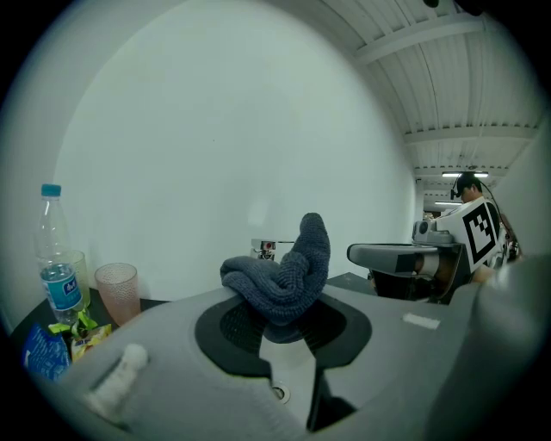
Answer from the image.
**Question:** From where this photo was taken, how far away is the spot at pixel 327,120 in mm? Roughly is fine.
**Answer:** 436 millimeters

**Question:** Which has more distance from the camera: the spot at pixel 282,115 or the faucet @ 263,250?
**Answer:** The spot at pixel 282,115

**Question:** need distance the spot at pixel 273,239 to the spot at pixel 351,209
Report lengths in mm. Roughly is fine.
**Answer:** 408 millimeters

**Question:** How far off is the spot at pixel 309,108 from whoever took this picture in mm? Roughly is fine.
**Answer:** 387 millimeters

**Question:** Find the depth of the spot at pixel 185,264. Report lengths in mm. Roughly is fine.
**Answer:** 241 millimeters

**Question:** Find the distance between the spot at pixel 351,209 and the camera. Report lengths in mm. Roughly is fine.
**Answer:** 539 millimeters

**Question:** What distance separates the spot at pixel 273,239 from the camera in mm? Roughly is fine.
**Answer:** 354 millimeters

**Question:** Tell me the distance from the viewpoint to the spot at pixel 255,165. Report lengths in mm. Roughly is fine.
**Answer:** 311 millimeters

